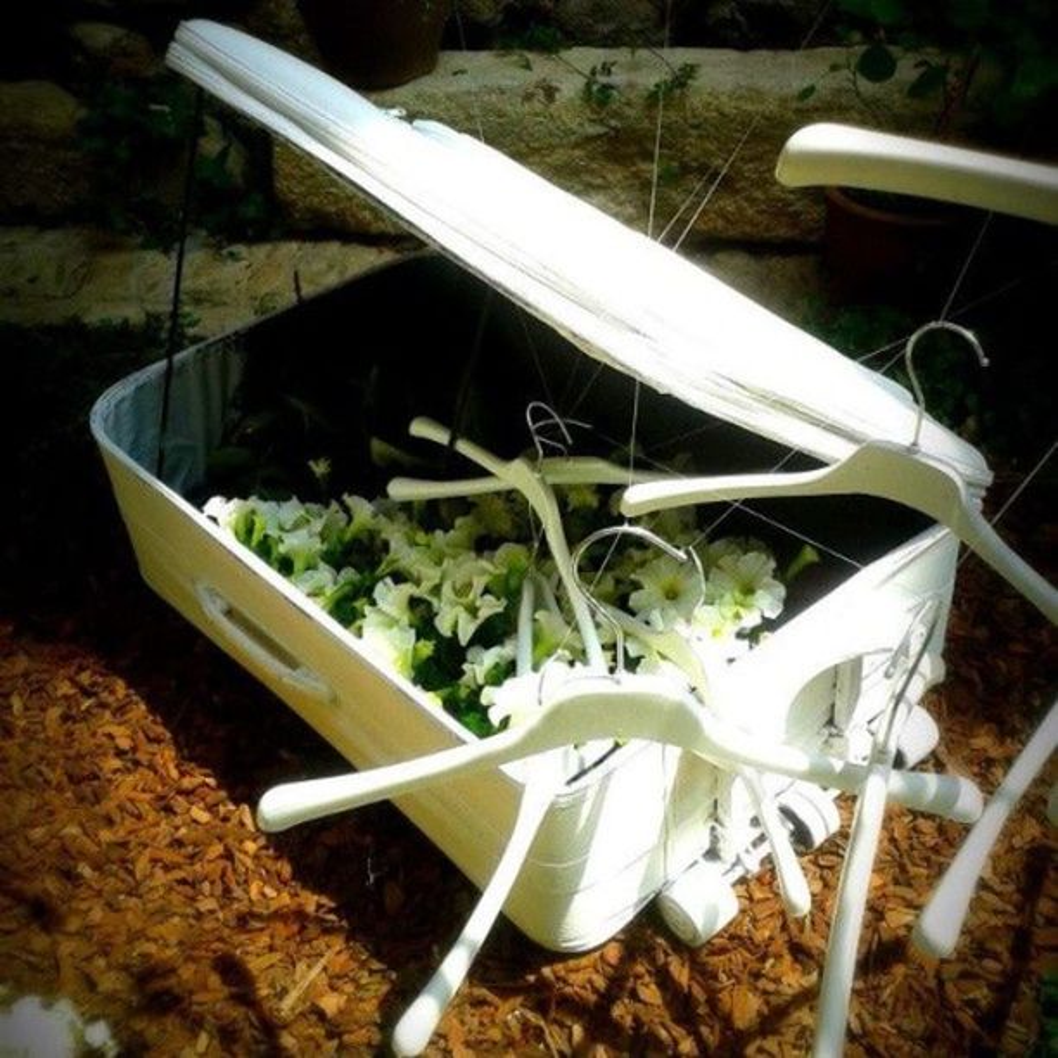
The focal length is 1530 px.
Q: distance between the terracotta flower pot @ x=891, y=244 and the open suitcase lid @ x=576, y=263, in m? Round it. 0.8 meters.
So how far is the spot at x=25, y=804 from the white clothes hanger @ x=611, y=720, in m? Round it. 0.6 meters.
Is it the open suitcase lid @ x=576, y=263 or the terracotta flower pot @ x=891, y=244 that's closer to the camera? The open suitcase lid.
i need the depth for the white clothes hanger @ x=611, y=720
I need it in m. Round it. 0.9 meters.
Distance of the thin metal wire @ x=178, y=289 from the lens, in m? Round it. 1.2 meters.
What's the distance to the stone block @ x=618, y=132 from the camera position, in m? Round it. 1.8 meters.
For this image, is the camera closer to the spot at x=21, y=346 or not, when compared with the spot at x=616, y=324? No.
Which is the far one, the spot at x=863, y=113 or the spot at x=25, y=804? The spot at x=863, y=113.
